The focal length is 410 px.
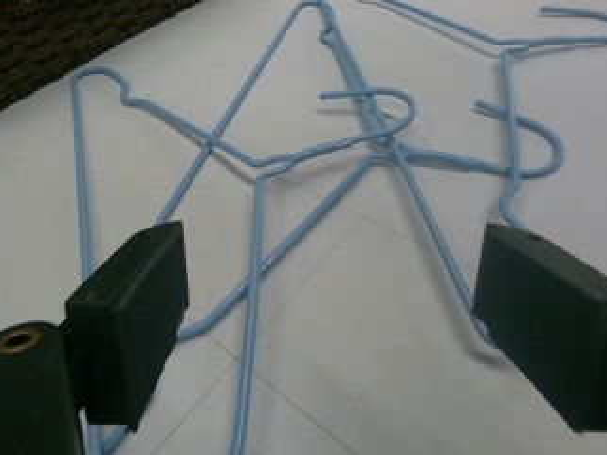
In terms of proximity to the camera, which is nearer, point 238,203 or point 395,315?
point 395,315

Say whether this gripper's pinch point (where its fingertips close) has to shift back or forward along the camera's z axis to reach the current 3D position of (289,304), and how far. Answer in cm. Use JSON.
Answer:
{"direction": "forward", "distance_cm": 6.8}

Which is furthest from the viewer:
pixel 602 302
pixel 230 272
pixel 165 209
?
pixel 165 209

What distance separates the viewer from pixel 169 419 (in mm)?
154

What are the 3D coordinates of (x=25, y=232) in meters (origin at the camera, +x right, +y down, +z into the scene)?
(-0.155, 0.003, 0.224)

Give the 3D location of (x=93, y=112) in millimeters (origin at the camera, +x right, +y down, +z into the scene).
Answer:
(-152, -83, 294)

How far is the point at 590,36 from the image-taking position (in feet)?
0.95

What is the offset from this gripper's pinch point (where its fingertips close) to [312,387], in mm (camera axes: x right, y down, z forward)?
(-3, 55, 44)

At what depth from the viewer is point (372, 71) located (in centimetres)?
29.5

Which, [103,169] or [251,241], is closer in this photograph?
[251,241]

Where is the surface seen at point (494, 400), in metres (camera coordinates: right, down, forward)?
(0.068, 0.062, 0.148)

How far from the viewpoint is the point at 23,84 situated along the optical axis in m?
0.31

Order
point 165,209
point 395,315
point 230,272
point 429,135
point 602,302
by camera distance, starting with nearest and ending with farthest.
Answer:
point 602,302 < point 395,315 < point 230,272 < point 165,209 < point 429,135

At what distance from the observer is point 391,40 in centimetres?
31.9

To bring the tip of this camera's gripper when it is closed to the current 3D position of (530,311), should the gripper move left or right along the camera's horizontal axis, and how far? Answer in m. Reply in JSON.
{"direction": "right", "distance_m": 0.036}

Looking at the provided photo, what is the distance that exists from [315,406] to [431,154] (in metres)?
0.15

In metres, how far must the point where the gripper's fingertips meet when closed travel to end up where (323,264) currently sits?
0.08

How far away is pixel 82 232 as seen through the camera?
21.9cm

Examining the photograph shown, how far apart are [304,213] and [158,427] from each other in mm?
117

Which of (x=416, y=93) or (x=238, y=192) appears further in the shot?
(x=416, y=93)

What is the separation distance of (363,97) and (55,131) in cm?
21.4

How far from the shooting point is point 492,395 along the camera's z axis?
14.9 cm

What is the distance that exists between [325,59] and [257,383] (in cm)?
24.4

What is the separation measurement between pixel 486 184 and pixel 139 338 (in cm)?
19.4

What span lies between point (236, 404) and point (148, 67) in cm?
28.1

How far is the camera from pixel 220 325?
0.581ft

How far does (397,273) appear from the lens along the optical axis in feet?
0.61
